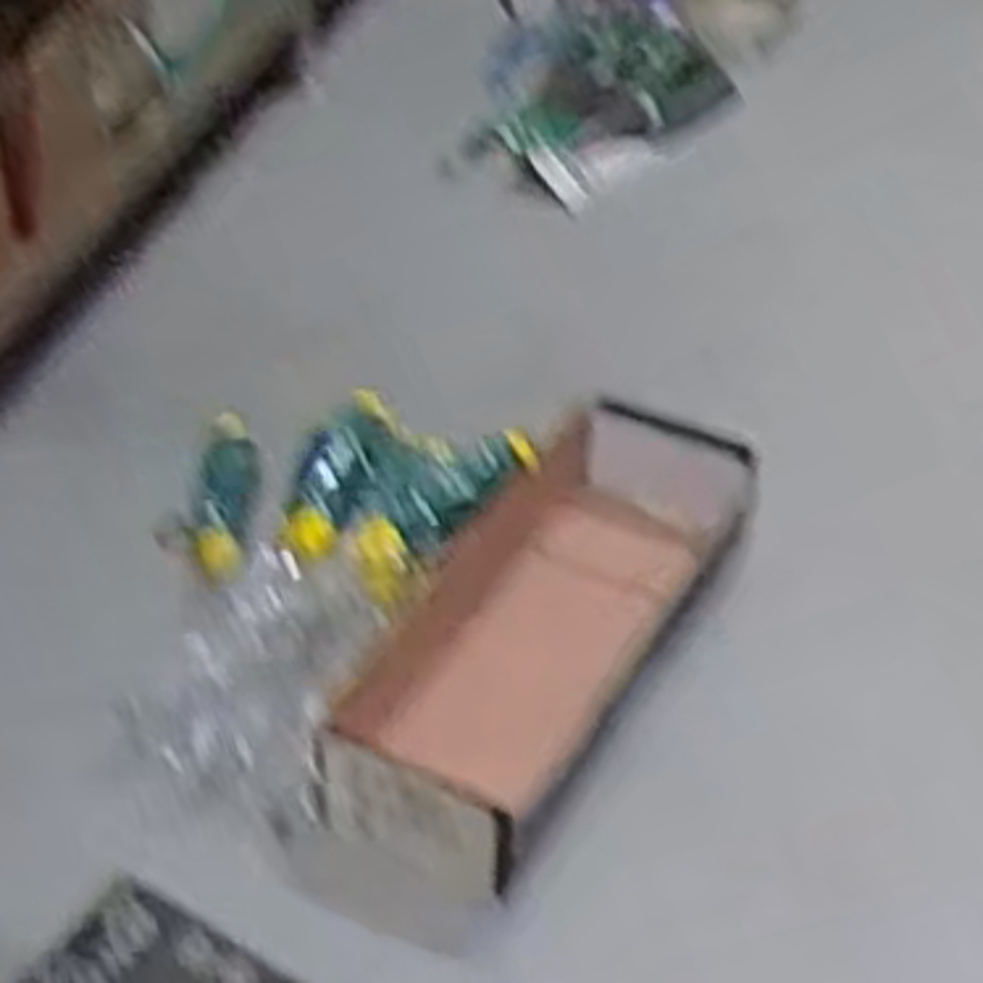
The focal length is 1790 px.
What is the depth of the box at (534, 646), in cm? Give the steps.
Endpoints: (667, 415), (382, 849)
Actual size ≈ 29.4 cm
Size in the image = √((667 - 382)² + (849 - 415)²) = 519 px
Depth = focal length · actual size / size in the image = 1790 · 29.4 / 519 = 101.4 cm
